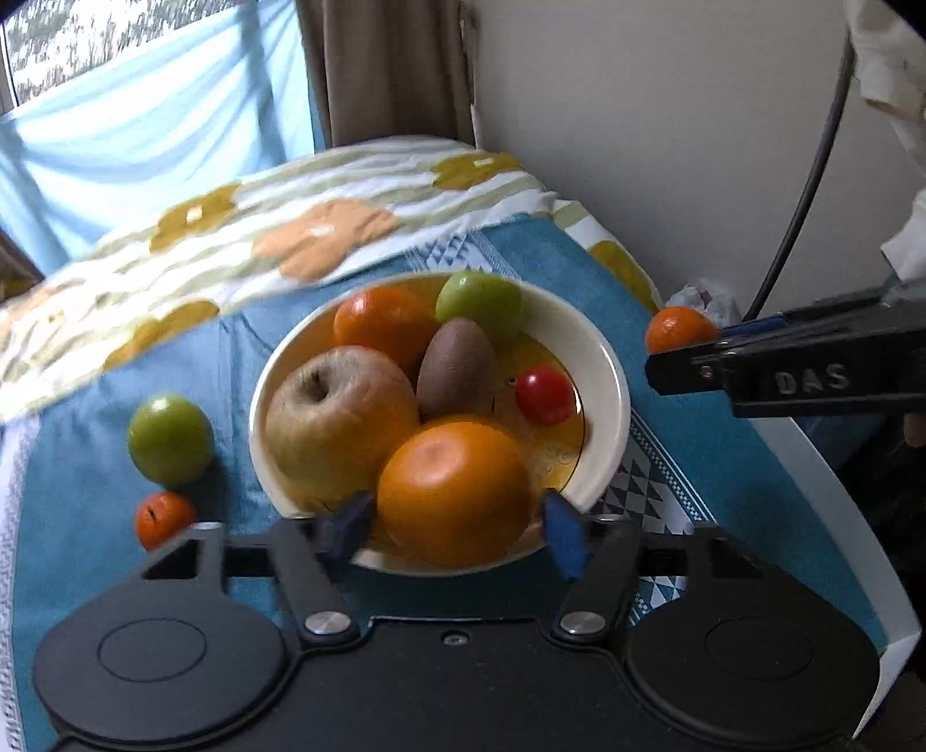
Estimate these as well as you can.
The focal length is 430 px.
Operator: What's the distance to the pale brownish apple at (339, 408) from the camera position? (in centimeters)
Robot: ~17.3 cm
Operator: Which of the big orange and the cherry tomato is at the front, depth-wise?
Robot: the big orange
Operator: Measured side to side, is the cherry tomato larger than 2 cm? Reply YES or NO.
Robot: YES
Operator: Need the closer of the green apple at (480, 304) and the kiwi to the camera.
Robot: the kiwi
